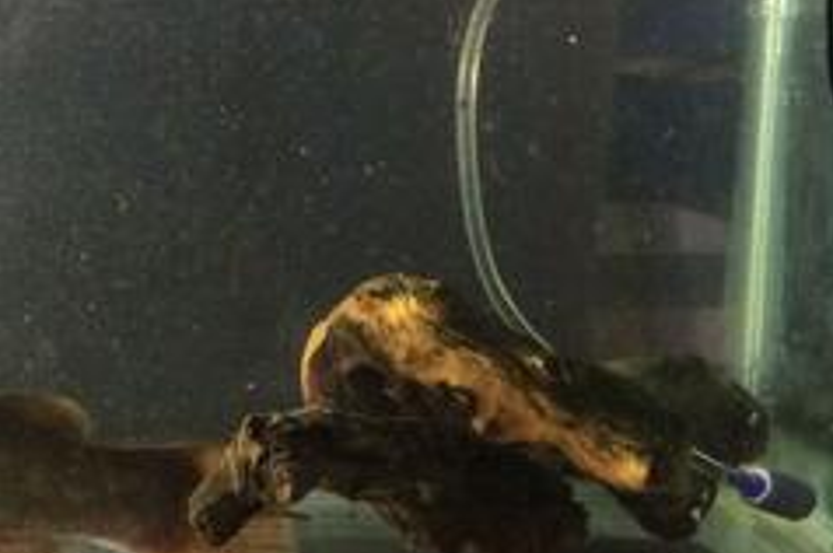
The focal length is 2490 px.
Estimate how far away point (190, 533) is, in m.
0.73
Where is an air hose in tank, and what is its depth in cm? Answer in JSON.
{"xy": [470, 78], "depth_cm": 75.5}
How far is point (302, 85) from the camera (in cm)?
75.2
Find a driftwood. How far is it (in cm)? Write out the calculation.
Location: (477, 435)
Edge pixels: (239, 428), (764, 442)
Span in the image = √((764 - 239)² + (442 - 428)²) = 525 px
Real span ≈ 15.0 cm
Distance = focal length × real span / span in the image = 2490 × 15.0 / 525 = 71.1 cm
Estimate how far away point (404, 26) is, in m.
0.75
